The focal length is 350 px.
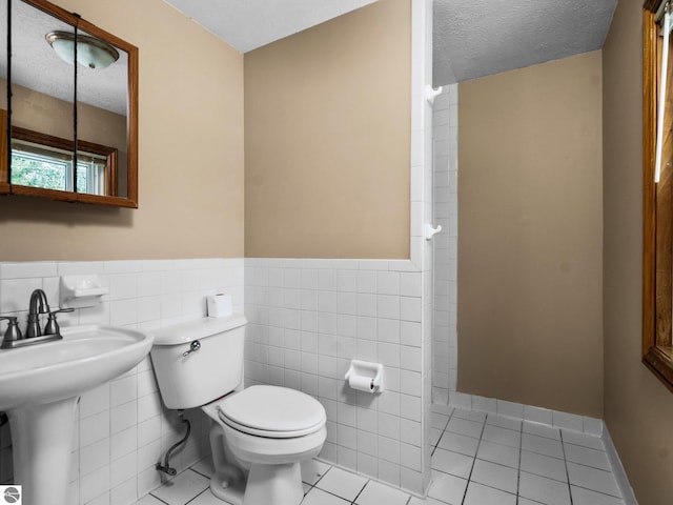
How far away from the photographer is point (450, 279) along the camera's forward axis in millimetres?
2555

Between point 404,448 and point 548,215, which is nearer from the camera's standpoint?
point 404,448

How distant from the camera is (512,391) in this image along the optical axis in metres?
2.35

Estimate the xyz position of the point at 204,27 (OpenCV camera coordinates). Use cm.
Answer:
(-71, -121, 189)

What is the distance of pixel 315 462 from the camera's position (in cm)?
181

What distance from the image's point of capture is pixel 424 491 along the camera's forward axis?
5.21ft

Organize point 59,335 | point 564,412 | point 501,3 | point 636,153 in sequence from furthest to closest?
1. point 564,412
2. point 501,3
3. point 636,153
4. point 59,335

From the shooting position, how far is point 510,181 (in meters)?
2.35

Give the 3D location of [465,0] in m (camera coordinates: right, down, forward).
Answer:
(0.64, -1.25, 1.73)

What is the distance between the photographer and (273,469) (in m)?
1.45

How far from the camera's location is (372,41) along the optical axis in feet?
5.61

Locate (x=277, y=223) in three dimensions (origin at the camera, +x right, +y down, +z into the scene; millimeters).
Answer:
(-343, -167, 2020)

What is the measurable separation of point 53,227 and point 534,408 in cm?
278

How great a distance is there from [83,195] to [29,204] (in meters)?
0.16

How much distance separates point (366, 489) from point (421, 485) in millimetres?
253

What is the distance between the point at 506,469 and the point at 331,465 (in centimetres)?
90

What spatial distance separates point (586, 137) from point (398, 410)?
198 cm

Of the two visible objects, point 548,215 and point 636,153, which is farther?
point 548,215

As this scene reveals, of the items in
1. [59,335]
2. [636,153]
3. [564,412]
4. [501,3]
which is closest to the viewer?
[59,335]

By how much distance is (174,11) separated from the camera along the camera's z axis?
1.74 metres

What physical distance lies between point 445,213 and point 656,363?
1566 mm

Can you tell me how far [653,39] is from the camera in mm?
1288
